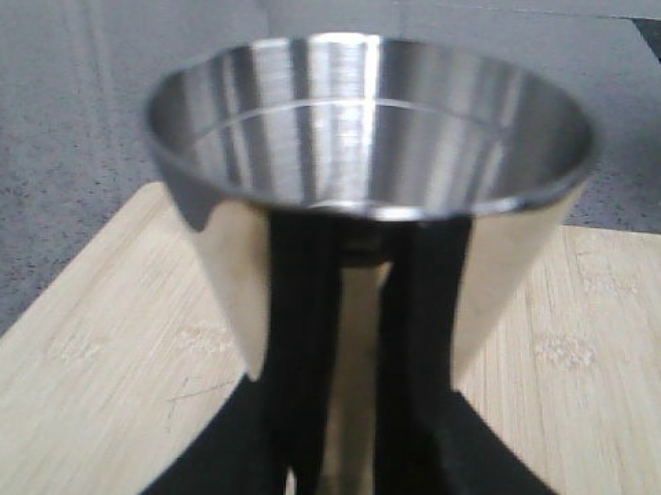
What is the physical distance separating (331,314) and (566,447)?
0.16 m

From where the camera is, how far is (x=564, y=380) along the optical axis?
22.1 cm

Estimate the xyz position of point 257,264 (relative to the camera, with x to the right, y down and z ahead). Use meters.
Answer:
(-0.007, 0.002, 0.061)

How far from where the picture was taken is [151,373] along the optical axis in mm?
223

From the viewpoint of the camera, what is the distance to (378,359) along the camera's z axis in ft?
0.22

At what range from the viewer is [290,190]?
0.10m

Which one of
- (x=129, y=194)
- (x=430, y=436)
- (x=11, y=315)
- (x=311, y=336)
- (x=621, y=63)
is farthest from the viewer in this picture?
(x=621, y=63)

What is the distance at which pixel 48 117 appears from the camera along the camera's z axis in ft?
1.43

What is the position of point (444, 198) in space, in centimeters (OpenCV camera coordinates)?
(1.6, -0.7, 9.7)

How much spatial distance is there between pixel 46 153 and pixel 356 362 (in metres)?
0.37

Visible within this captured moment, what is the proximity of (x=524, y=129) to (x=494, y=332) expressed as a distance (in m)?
0.16

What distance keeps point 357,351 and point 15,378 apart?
0.19 meters

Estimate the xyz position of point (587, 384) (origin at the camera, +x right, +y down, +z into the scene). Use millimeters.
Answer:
(82, 44, 220)

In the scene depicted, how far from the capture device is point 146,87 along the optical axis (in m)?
0.48

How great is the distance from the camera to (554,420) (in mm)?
207

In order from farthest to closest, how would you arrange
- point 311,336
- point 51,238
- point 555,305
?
point 51,238, point 555,305, point 311,336

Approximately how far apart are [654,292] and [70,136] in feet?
1.09

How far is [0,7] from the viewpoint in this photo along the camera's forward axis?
2.117ft

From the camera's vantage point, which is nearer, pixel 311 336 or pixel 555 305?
pixel 311 336

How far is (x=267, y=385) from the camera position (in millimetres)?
77

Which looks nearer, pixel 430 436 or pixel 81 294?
pixel 430 436

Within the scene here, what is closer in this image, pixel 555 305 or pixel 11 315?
pixel 555 305
